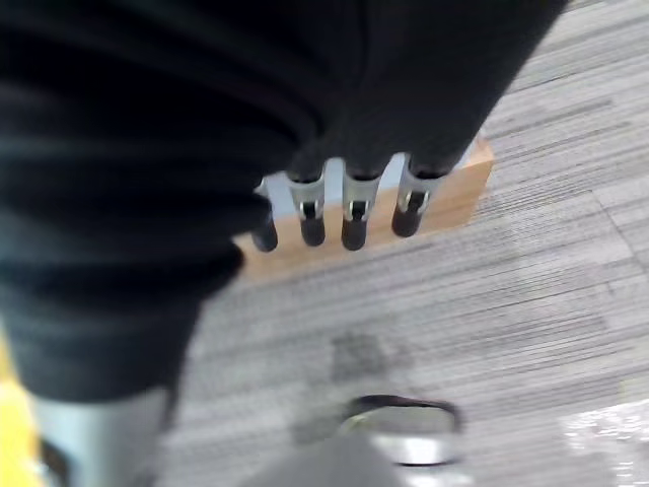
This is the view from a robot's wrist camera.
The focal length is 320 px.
### Depth reading at pixel (23, 366)?
Around 0.10 meters.

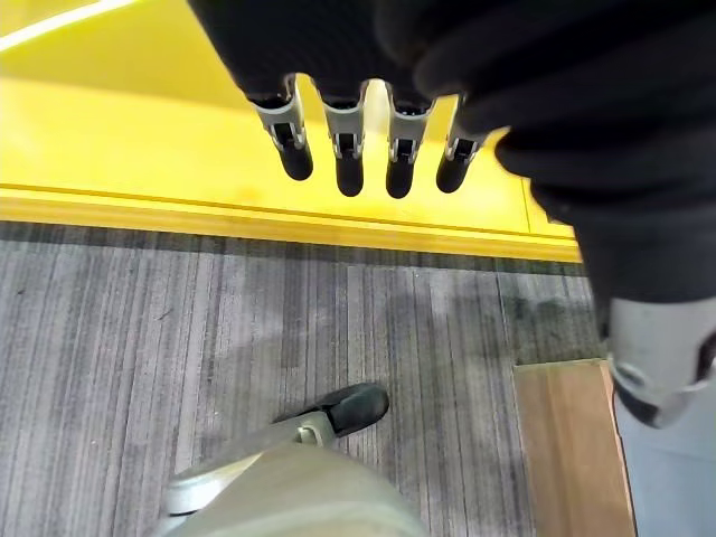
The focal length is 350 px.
### Depth reading at pixel (584, 114)?
Around 0.06 meters.

